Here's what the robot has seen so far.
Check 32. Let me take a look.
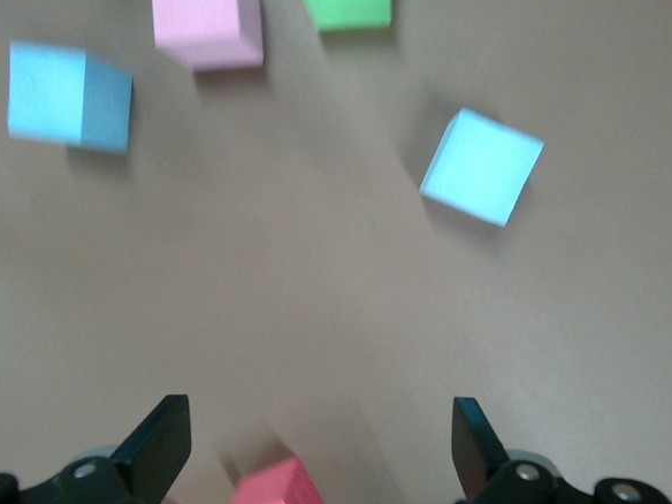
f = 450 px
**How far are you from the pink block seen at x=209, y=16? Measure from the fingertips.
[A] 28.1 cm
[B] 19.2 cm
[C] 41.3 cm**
A

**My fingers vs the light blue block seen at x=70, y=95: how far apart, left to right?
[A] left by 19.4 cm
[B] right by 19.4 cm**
A

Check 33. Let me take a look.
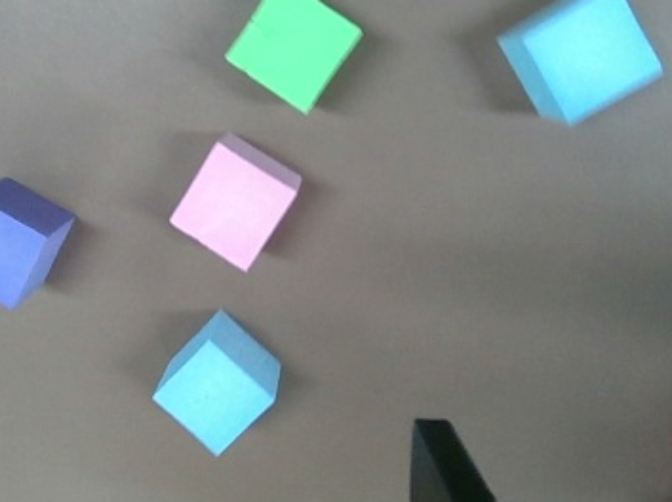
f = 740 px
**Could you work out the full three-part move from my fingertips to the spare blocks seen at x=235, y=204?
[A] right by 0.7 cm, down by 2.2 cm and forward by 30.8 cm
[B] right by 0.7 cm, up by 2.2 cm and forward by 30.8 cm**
B

